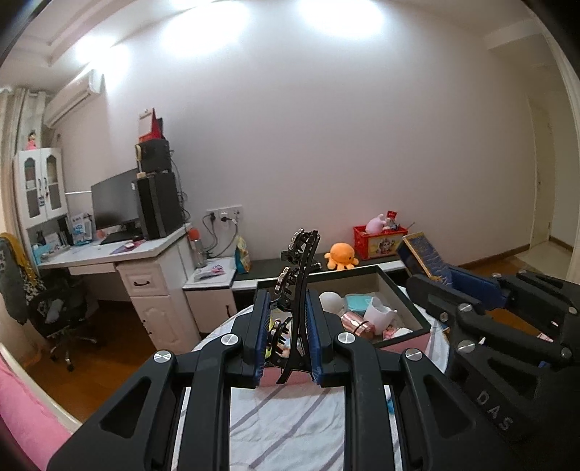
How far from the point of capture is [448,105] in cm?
122.8

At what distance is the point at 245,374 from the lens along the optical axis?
0.218 ft

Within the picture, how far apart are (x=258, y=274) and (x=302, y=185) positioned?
24.86 inches

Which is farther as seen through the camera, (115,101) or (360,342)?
(115,101)

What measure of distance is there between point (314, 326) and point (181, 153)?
5.121 feet

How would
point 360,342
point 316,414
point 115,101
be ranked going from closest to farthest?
1. point 360,342
2. point 316,414
3. point 115,101

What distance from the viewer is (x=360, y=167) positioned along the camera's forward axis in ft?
4.571

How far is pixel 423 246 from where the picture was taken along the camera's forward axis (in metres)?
0.121

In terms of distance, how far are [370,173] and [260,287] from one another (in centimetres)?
125.5

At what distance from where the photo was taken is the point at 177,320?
3.564 feet

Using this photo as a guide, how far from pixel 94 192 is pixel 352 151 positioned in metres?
1.924

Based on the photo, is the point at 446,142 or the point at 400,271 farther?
the point at 446,142

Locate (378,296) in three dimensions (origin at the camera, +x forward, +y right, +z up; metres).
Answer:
(0.453, 0.207, -0.128)

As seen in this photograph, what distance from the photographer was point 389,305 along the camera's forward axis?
16.27 inches

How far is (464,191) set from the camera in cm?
144.0

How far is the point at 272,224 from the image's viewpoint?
58.63 inches

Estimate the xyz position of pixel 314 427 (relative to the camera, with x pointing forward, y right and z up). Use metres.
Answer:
(0.201, 0.037, -0.233)

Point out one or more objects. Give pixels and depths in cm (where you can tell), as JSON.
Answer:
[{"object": "open drawer box", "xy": [411, 300]}, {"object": "striped cloth", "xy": [290, 417], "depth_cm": 22.2}, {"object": "black hair clip", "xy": [297, 290], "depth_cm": 11.7}]
